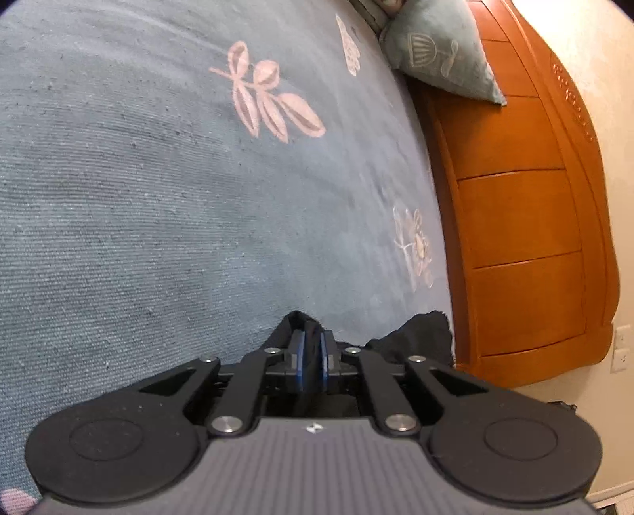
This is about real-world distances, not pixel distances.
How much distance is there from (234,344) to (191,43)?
163 millimetres

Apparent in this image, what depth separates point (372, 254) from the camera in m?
0.288

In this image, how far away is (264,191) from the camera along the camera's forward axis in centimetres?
16.1

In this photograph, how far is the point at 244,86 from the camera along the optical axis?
154mm

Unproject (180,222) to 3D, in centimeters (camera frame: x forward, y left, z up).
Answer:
(11.4, 5.5, 1.8)

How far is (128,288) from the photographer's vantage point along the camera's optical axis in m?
0.091

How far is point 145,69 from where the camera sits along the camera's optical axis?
0.097 meters

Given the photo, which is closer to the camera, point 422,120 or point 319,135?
point 319,135

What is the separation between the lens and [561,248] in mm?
606

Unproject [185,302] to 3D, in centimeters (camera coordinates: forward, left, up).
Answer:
(11.2, 5.2, -1.5)

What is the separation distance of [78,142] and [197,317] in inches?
3.41

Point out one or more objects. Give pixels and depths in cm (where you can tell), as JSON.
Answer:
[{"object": "black garment", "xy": [416, 340]}, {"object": "pillow", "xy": [440, 59], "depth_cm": 55.9}, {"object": "orange headboard", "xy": [527, 206], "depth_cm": 64.4}]

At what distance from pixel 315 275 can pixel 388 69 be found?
24.31 inches

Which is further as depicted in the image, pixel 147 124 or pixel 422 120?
pixel 422 120

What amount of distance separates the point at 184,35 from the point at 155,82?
0.143 ft

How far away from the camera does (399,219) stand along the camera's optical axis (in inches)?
15.51

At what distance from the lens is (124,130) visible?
0.091 m

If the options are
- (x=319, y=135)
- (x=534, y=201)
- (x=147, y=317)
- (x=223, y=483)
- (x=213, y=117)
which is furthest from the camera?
(x=534, y=201)
